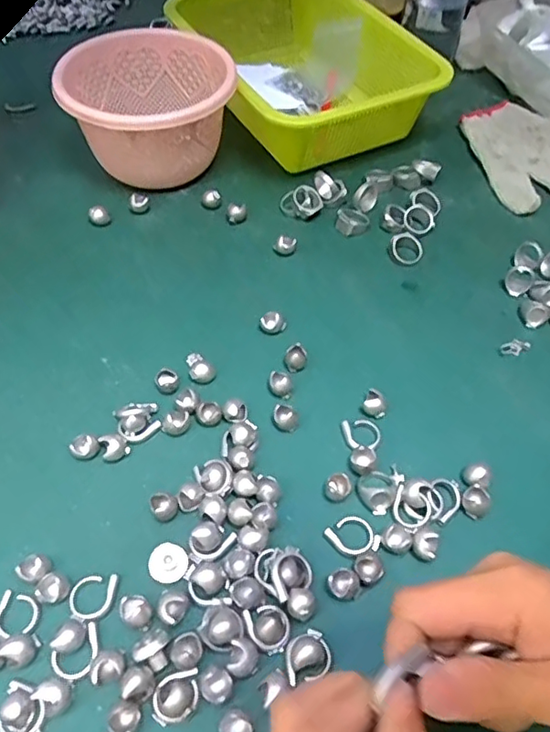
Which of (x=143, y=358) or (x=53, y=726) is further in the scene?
(x=143, y=358)

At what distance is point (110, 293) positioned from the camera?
457mm

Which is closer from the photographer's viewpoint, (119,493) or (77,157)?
(119,493)

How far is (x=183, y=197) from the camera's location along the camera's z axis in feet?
1.755

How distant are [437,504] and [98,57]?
0.484 metres

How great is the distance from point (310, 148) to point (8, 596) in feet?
1.371

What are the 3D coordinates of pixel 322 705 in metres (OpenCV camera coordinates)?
(0.016, 0.110, 0.189)

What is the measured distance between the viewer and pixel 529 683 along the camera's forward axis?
190 mm

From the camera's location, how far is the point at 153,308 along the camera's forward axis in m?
0.449

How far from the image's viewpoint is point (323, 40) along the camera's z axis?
0.676 m

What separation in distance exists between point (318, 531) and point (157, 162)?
339mm

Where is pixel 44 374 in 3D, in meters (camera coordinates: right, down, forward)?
(-0.161, 0.006, 0.408)

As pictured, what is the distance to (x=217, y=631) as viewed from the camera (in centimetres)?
29.8

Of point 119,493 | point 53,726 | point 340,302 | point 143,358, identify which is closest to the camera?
point 53,726

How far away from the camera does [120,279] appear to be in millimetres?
467

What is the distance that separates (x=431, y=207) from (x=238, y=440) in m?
0.293

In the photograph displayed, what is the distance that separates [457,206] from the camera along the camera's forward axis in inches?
20.83

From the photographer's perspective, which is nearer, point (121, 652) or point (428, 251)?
point (121, 652)

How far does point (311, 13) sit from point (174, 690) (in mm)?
689

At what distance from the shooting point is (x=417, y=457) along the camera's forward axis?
1.224 feet

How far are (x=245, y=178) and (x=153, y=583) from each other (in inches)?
14.83

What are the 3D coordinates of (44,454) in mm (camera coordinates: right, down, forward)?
(-146, 56, 370)

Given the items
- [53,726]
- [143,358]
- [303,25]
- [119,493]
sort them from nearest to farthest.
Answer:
[53,726] → [119,493] → [143,358] → [303,25]
